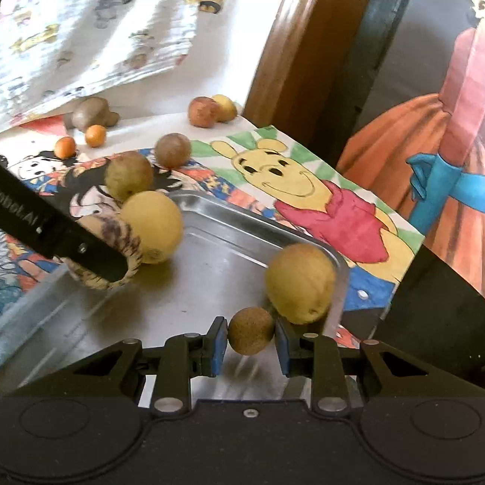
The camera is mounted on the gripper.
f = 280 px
Prompt: Tap the small round brown fruit seen at x=174, y=149 on its right side, camera view. Does the small round brown fruit seen at x=174, y=149 end up closer or farther, relative to the oval fruit seen at x=300, y=277?
Response: Farther

Prompt: If a robot told to pick up whichever of the oval fruit seen at x=300, y=277 or the small round brown fruit seen at x=174, y=149 is on the left grabbed the wrong one, which did it grab?
Response: The oval fruit

Prompt: To back away from the tray seen at x=62, y=322, should the gripper move toward the right or left side of the image?
Response: Right

Prompt: At a constant speed, which of the small round brown fruit seen at x=174, y=149 or the oval fruit seen at x=300, y=277 would the camera reach sooner if heading straight for it?
Response: The oval fruit

